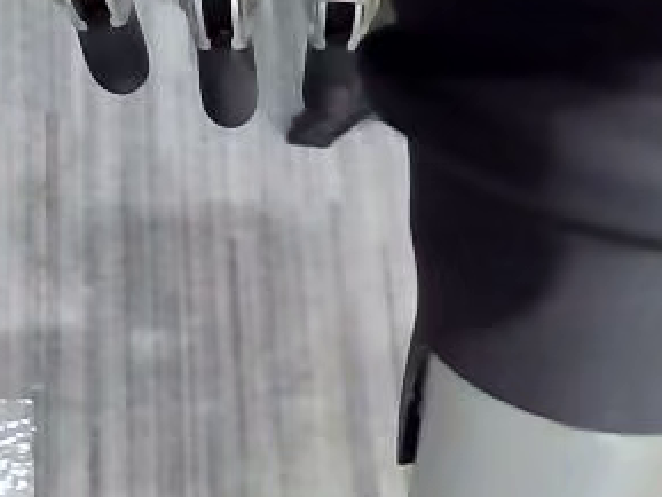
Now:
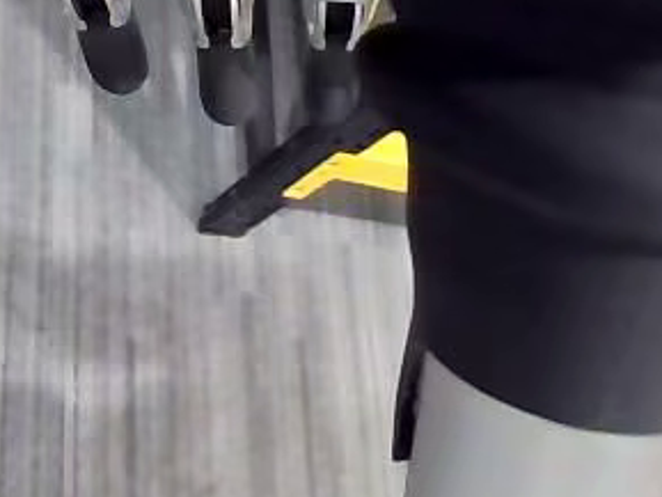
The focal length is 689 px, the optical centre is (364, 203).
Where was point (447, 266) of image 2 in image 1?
on the gripper
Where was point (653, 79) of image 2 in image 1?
on the gripper
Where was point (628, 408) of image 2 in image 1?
on the gripper
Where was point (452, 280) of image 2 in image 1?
on the gripper
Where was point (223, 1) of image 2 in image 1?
on the gripper
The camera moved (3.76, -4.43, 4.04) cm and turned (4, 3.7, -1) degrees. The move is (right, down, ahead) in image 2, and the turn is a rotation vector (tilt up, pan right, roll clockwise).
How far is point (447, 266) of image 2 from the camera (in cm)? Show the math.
In image 1: it moves with the camera, so can't triangulate
Depth ~ 7.4 cm
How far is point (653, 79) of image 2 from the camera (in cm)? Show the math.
In image 1: it moves with the camera, so can't triangulate
Depth ~ 5.4 cm
